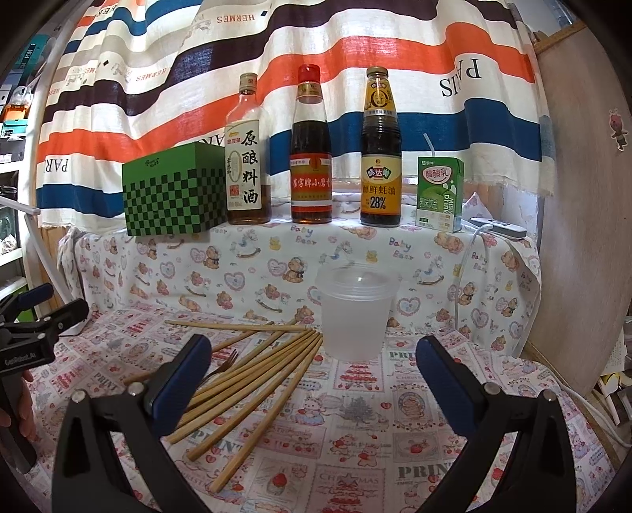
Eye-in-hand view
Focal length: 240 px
**Question:** Which of pixel [302, 201] and the small dark fork @ [221, 369] is the camera farther from?
**Answer:** pixel [302, 201]

**Question:** which of the translucent plastic cup @ [355, 311] and pixel [200, 159] does the camera see from farther away
**Answer:** pixel [200, 159]

**Question:** Kindly provide the distance between the drink carton @ [439, 193] and the translucent plastic cup @ [355, 311]. Answer in cm. Round it.
**Answer:** approximately 21 centimetres

